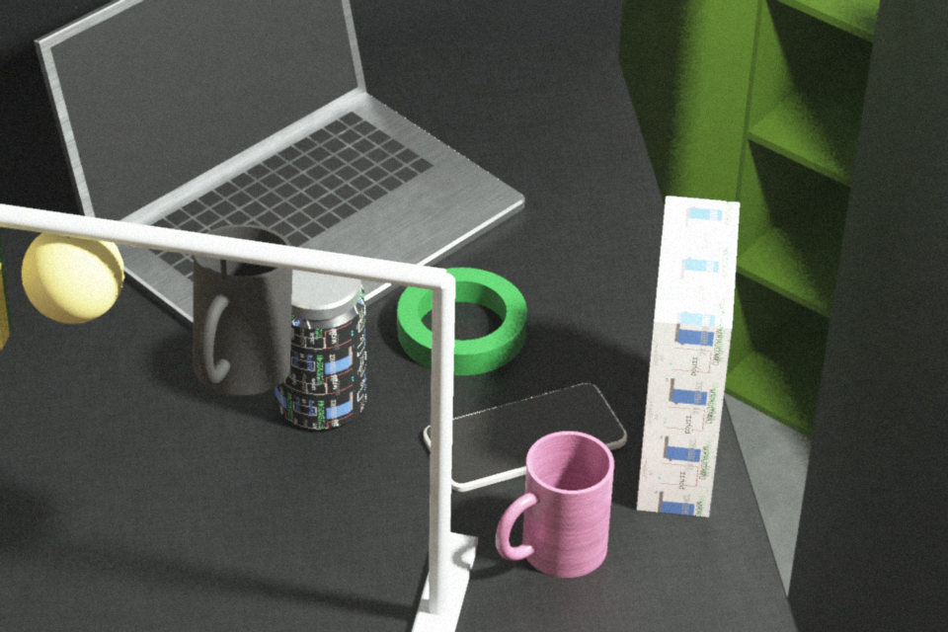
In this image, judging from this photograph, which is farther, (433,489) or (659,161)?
(659,161)

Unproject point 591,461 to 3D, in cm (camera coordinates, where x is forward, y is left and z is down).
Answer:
(196.2, -9.0, 11.3)

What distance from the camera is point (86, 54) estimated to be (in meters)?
2.16

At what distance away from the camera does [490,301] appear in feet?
7.19

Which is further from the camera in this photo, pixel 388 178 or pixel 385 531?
pixel 388 178

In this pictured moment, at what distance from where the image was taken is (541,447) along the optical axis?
1948mm

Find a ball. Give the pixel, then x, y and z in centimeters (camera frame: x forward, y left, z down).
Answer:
(72, 276), at (173.5, 27.4, -2.7)

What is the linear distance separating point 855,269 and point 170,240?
117.4cm

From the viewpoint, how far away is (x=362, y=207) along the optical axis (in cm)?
227.4

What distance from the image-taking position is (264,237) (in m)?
1.80

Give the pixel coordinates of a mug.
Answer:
(242, 318)

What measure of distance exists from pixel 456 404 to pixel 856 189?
749 millimetres

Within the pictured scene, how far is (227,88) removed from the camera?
7.487 ft

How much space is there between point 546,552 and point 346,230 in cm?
42.9

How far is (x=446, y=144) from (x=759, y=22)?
82.7 centimetres

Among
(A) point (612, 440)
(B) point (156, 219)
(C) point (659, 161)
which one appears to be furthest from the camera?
(C) point (659, 161)

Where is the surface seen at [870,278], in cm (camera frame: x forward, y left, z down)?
(266.7, -41.7, -3.9)

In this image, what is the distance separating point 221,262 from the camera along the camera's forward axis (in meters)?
1.73

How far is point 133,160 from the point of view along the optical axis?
2232 mm
